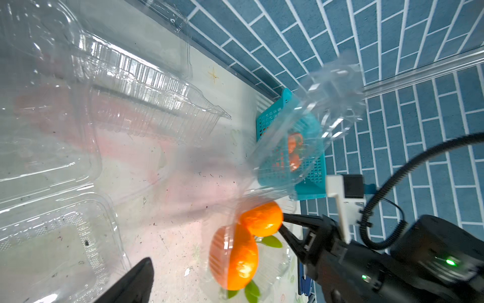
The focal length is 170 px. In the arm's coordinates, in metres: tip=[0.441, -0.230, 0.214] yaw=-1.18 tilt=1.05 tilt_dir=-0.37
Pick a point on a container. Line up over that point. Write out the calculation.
Container: pixel (63, 257)
Going straight down, the gripper lands at: (118, 225)
Gap right in the image ≈ -0.048 m
Gap up in the image ≈ -0.025 m
Image right, in the arm's axes = (cos(yaw), sin(yaw)) = (cos(-1.18), sin(-1.18)) = (0.381, -0.925)
Image up, in the arm's axes = (-sin(yaw), cos(yaw)) = (0.925, 0.381)
Move = gap right × image right + gap up × image up = -0.048 × (0.381, -0.925) + (-0.025) × (0.925, 0.381) = (-0.041, 0.035) m
New position = tip + move = (0.441, -0.230) + (-0.041, 0.035) = (0.400, -0.195) m
Distance to move = √((-0.041)² + 0.035²) = 0.054 m
Already lined up (within 0.02 m)? 0.054 ≥ 0.02, so no
